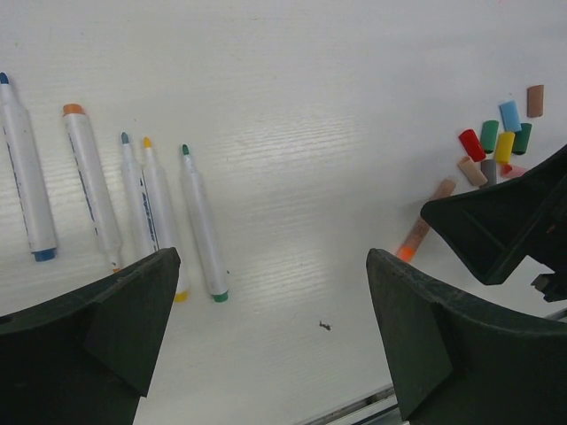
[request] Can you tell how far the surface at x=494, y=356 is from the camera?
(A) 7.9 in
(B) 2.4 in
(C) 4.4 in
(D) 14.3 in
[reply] (B) 2.4 in
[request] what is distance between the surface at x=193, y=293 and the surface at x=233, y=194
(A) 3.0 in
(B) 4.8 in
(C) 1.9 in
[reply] (A) 3.0 in
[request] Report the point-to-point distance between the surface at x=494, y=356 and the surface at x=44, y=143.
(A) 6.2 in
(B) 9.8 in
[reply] (B) 9.8 in
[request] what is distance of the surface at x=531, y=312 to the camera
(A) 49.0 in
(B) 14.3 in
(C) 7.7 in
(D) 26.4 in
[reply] (B) 14.3 in
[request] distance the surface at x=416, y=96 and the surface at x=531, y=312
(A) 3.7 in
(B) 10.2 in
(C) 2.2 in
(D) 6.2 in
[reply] (B) 10.2 in
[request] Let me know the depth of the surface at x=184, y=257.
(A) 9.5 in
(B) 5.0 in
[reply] (A) 9.5 in
